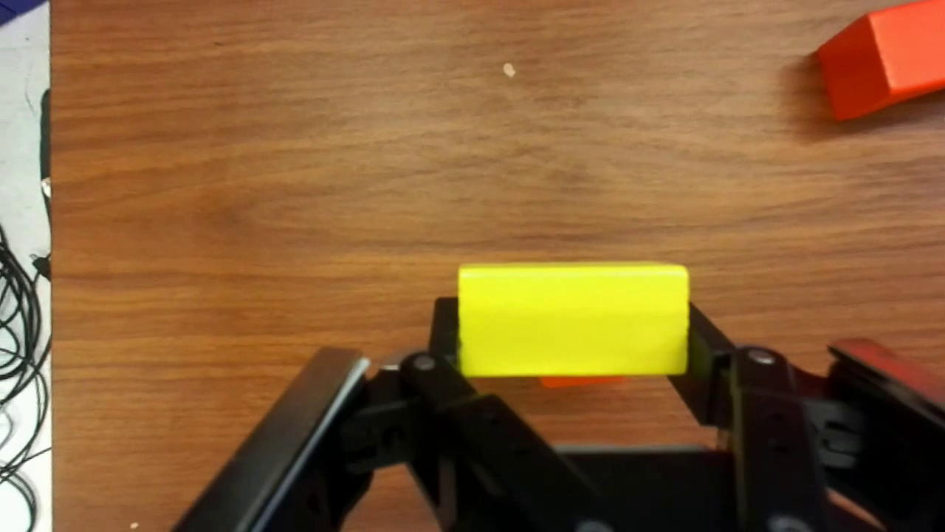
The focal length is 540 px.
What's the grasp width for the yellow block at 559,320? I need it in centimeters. ~3.0 centimetres
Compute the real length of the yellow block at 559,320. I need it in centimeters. ~6.0 centimetres
